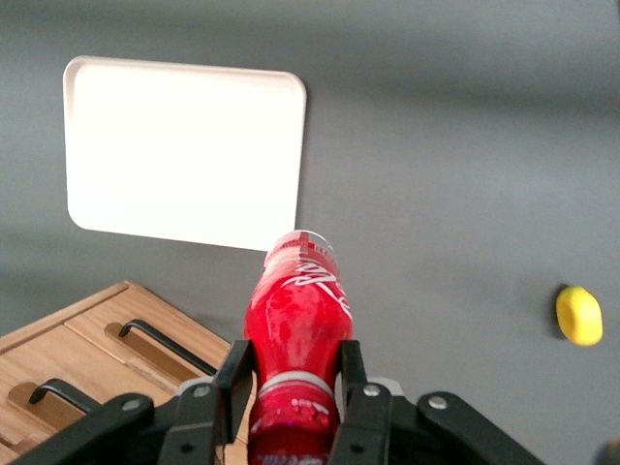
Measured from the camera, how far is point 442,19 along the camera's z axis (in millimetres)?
508

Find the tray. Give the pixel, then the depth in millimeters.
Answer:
(184, 150), 572 millimeters

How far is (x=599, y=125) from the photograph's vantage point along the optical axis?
20.21 inches

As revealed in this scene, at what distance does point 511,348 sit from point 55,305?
767 millimetres

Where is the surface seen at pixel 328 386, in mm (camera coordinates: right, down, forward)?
(5, 51, 123)

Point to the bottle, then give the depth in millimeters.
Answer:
[296, 329], 137 millimeters

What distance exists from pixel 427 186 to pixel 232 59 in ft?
1.117

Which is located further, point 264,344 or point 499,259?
point 499,259

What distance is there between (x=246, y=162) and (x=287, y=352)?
471 mm

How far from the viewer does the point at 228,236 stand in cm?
59.1

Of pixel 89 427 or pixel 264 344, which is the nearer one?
pixel 89 427

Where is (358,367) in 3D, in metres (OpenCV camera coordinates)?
(0.015, 0.045, 0.124)

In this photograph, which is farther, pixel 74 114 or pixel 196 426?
pixel 74 114

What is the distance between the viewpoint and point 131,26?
0.547m

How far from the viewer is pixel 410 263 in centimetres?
57.3

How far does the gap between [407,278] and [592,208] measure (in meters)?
0.282

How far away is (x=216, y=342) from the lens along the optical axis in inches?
23.67

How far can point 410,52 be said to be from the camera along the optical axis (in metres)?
0.519

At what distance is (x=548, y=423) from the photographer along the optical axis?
599mm
